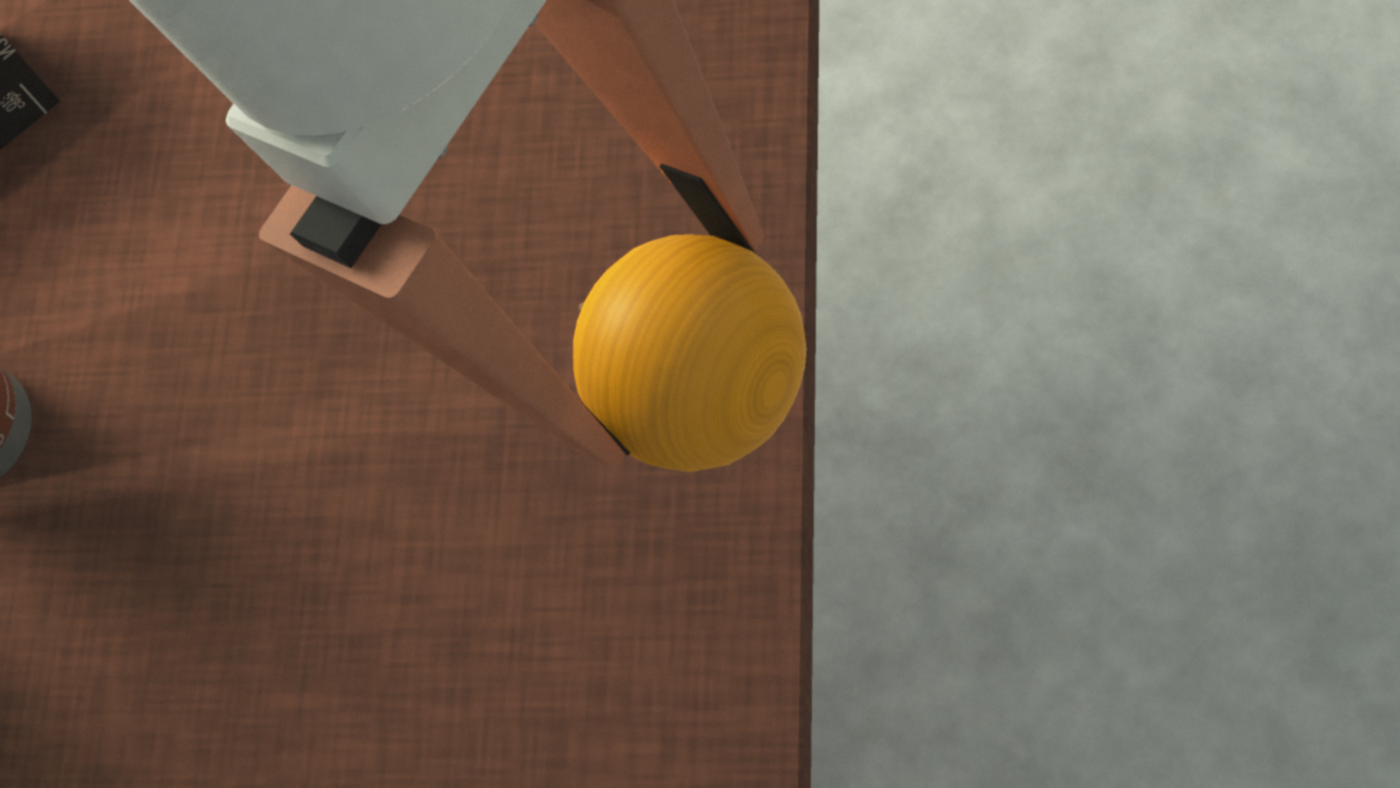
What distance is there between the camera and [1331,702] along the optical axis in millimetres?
1532

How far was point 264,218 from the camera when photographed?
89.6cm

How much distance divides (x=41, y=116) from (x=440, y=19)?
63.9cm

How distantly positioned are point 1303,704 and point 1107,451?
256mm

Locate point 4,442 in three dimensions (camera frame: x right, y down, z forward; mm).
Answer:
(-302, 21, 856)

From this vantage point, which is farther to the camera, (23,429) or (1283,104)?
(1283,104)

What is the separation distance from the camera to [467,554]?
0.82m

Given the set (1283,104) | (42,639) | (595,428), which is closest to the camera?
(595,428)

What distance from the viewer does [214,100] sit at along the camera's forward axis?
0.93 metres

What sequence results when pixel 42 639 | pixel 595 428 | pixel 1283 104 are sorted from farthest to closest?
1. pixel 1283 104
2. pixel 42 639
3. pixel 595 428

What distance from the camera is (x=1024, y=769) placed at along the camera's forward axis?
5.085 feet

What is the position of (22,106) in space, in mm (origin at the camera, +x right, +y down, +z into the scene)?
(-317, -135, 924)

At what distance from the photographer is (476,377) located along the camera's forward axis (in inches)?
17.95

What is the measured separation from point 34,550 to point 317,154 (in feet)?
1.74

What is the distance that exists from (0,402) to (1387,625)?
1.11m

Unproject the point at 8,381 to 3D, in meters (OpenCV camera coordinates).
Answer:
(-0.303, -0.005, 0.863)

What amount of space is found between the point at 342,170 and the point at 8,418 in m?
0.53

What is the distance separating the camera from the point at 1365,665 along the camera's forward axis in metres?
1.54

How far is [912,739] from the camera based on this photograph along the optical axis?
1.57 meters

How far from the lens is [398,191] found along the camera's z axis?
391 millimetres

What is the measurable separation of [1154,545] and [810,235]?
0.84 meters

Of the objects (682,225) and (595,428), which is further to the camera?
(682,225)
